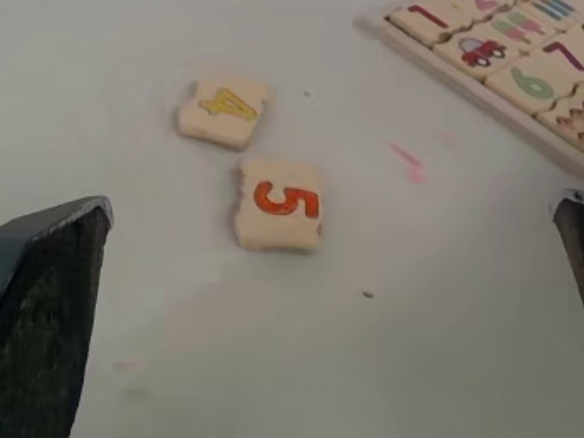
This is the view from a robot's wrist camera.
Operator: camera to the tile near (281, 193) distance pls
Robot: ~21.8 centimeters.
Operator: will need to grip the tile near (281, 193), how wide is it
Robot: ~2.7 centimeters.
